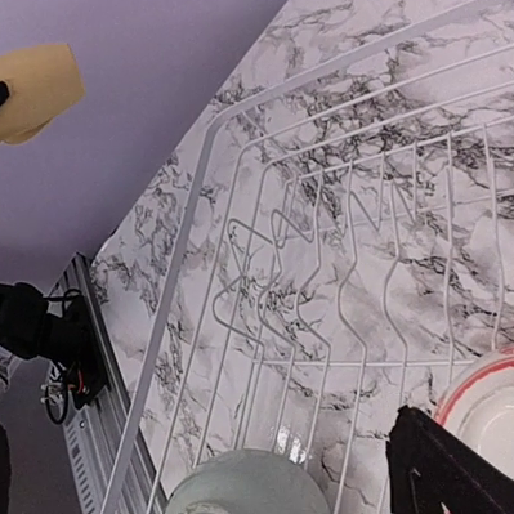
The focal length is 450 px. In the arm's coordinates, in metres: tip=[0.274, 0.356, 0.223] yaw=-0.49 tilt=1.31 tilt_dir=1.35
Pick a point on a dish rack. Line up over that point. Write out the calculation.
Dish rack: at (398, 215)
Spot straight below the gripper: (448, 478)
Offset right in the picture ≈ 0.022 m (measured in the arm's xy plane; from this camera angle, the point appears left of the landing spot)
Offset up in the picture ≈ 0.200 m
Picture right, in the arm's axes = (cos(yaw), sin(yaw)) = (cos(-0.49), sin(-0.49)) = (0.882, -0.471)
Picture up, in the arm's axes = (-sin(yaw), cos(yaw)) = (0.471, 0.882)
Move = offset right · picture right + offset up · picture up = 0.022 · (0.882, -0.471) + 0.200 · (0.471, 0.882) = (0.114, 0.166) m
New position = tip + move = (0.274, 0.356) + (0.114, 0.166) = (0.388, 0.522) m
Distance to move = √(0.114² + 0.166²) = 0.201 m
Lined up to begin with (within 0.02 m)? 0.201 ≥ 0.02, so no
